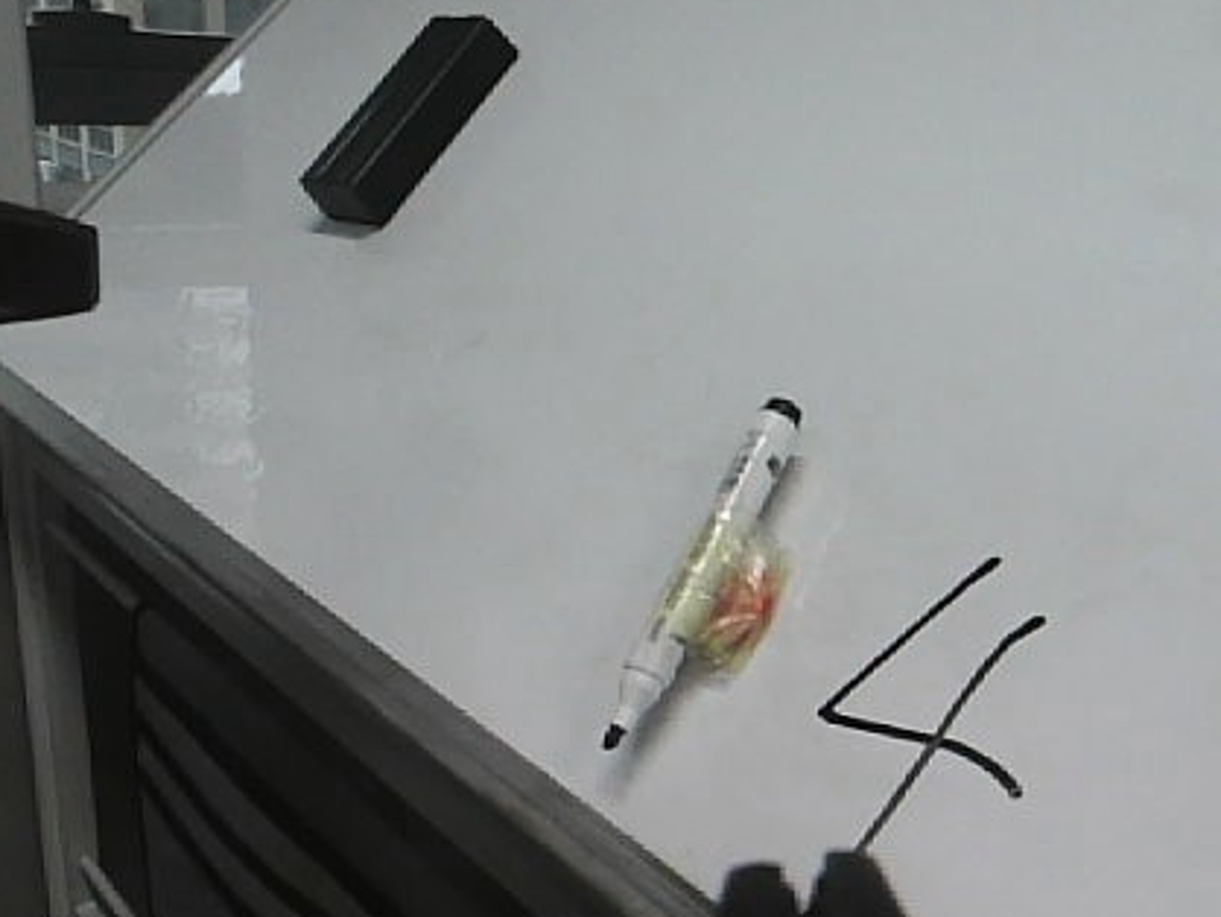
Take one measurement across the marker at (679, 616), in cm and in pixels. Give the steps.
Real size ≈ 12.7 cm
Opposite edges: (610, 748), (791, 404)
Apparent size = √((791 − 610)² + (748 − 404)²) = 389 px
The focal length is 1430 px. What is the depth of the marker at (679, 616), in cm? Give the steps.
Distance = focal length × real size / apparent size = 1430 × 12.7 / 389 = 46.7 cm
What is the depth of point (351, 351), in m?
0.652
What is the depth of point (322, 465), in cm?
61.5
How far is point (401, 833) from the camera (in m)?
0.609
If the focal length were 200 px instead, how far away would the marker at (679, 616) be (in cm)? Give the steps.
Distance = focal length × real size / apparent size = 200 × 12.7 / 389 = 6.5 cm
